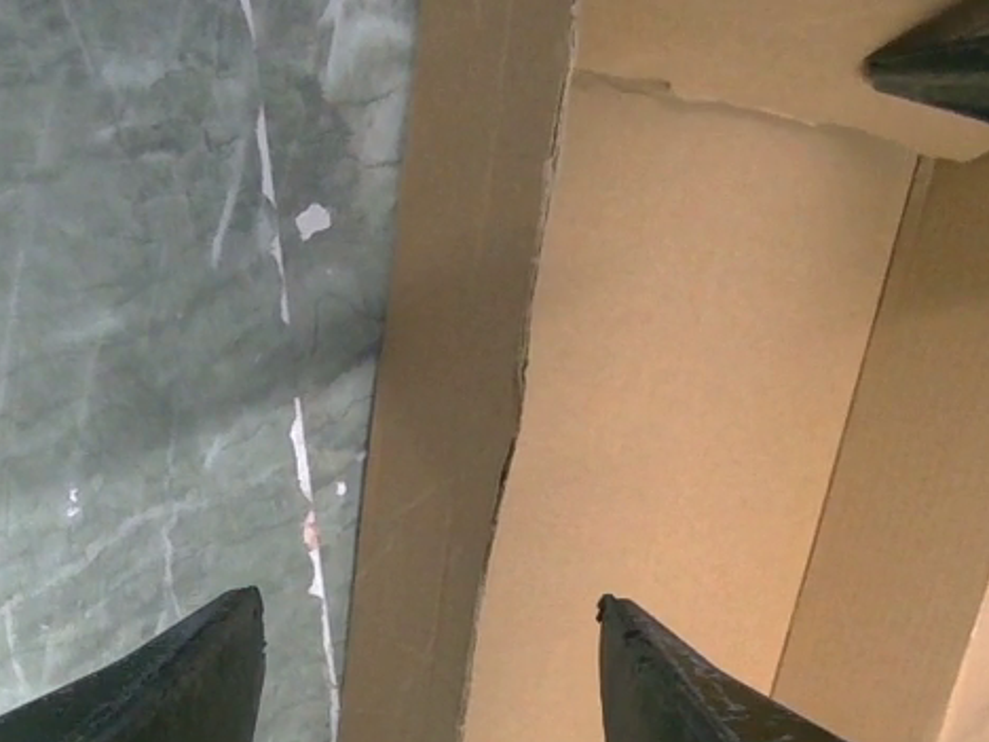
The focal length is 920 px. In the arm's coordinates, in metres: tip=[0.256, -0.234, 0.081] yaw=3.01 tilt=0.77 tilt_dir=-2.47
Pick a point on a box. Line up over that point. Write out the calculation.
Box: at (795, 362)
Going straight down, the gripper lands at: (266, 490)
Offset right in the image ≈ 0.171 m
Offset up in the image ≈ 0.012 m
Image right, in the arm's axes = (cos(yaw), sin(yaw)) = (cos(3.01), sin(3.01)) = (-0.991, 0.131)
Image up, in the arm's axes = (-sin(yaw), cos(yaw)) = (-0.131, -0.991)
Move = offset right × image right + offset up × image up = 0.171 × (-0.991, 0.131) + 0.012 × (-0.131, -0.991) = (-0.171, 0.011) m
Target = tip + move = (0.256, -0.234) + (-0.171, 0.011) = (0.085, -0.223) m
Distance to move = √((-0.171)² + 0.011²) = 0.171 m
Lined up before moving (within 0.02 m)? 0.171 ≥ 0.02, so no
